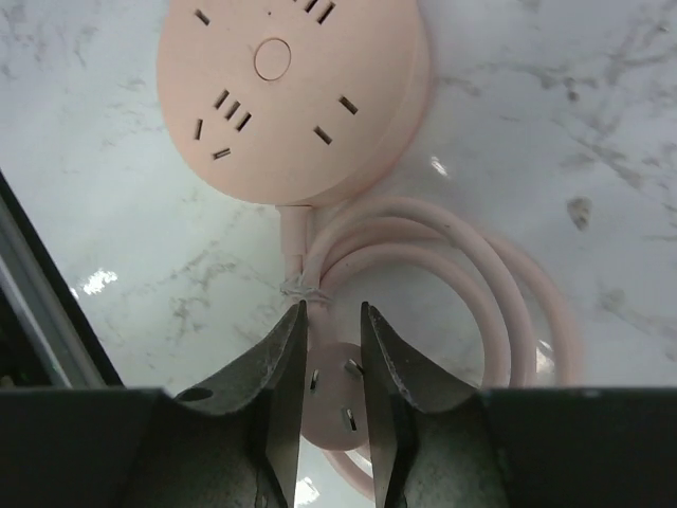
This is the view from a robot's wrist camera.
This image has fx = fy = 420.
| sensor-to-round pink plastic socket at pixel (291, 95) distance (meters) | 0.137 |
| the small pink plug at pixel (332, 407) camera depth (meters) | 0.135 |
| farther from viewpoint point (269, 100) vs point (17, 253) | point (17, 253) |
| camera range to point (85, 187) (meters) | 0.213 |
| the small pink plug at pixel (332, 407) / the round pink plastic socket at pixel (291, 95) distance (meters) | 0.104 |
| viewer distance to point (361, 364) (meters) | 0.138 |
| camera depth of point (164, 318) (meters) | 0.202 |
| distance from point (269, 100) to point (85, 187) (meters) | 0.131 |
